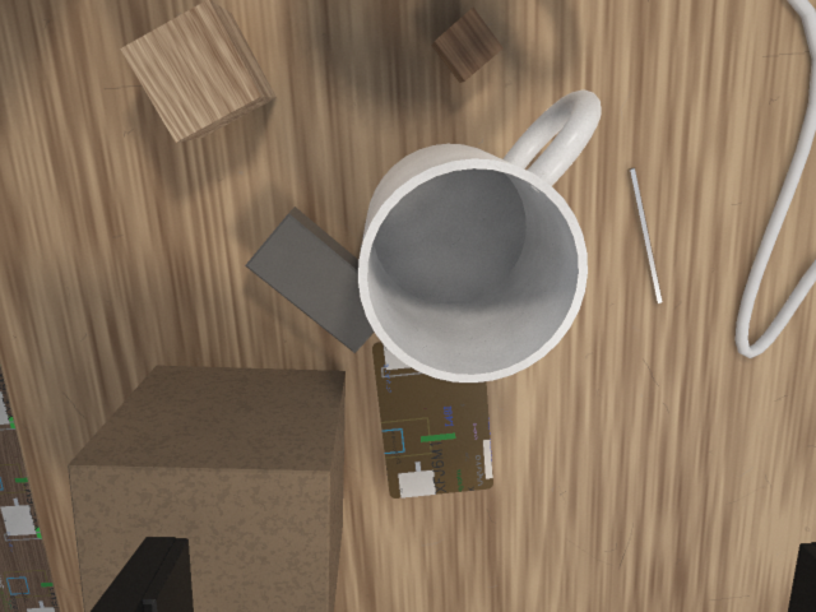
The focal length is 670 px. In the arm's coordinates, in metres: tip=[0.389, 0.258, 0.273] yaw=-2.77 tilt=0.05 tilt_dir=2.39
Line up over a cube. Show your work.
Cube: pixel (467, 46)
Where the gripper would land: (427, 287)
Gap right in the image ≈ 0.012 m
Gap up in the image ≈ 0.105 m
Image right, in the arm's axes = (cos(yaw), sin(yaw)) = (cos(-2.77), sin(-2.77)) = (-0.932, -0.363)
Image up, in the arm's axes = (-sin(yaw), cos(yaw)) = (0.363, -0.932)
Move = gap right * image right + gap up * image up = 0.012 * (-0.932, -0.363) + 0.105 * (0.363, -0.932) = (0.027, -0.102) m
Target = tip + move = (0.389, 0.258) + (0.027, -0.102) = (0.416, 0.156) m
Distance to move = sqrt(0.027^2 + (-0.102)^2) = 0.106 m
Already lined up (within 0.02 m)? 0.106 >= 0.02, so no
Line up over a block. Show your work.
Block: pixel (315, 277)
Where the gripper would land: (427, 287)
Gap right in the image ≈ -0.050 m
Gap up in the image ≈ 0.010 m
Image right, in the arm's axes = (cos(yaw), sin(yaw)) = (cos(-2.77), sin(-2.77)) = (-0.932, -0.363)
Image up, in the arm's axes = (-sin(yaw), cos(yaw)) = (0.363, -0.932)
Move = gap right * image right + gap up * image up = -0.050 * (-0.932, -0.363) + 0.010 * (0.363, -0.932) = (0.050, 0.009) m
Target = tip + move = (0.389, 0.258) + (0.050, 0.009) = (0.439, 0.267) m
Distance to move = sqrt(0.050^2 + 0.009^2) = 0.051 m
Already lined up (within 0.02 m)? 0.051 >= 0.02, so no
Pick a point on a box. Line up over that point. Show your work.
Box: pixel (221, 485)
Where the gripper would land: (427, 287)
Gap right in the image ≈ -0.077 m
Gap up in the image ≈ -0.048 m
Image right, in the arm's axes = (cos(yaw), sin(yaw)) = (cos(-2.77), sin(-2.77)) = (-0.932, -0.363)
Image up, in the arm's axes = (-sin(yaw), cos(yaw)) = (0.363, -0.932)
Move = gap right * image right + gap up * image up = -0.077 * (-0.932, -0.363) + (-0.048) * (0.363, -0.932) = (0.054, 0.073) m
Target = tip + move = (0.389, 0.258) + (0.054, 0.073) = (0.443, 0.331) m
Distance to move = sqrt(0.054^2 + 0.073^2) = 0.091 m
Already lined up (within 0.02 m)? 0.091 >= 0.02, so no
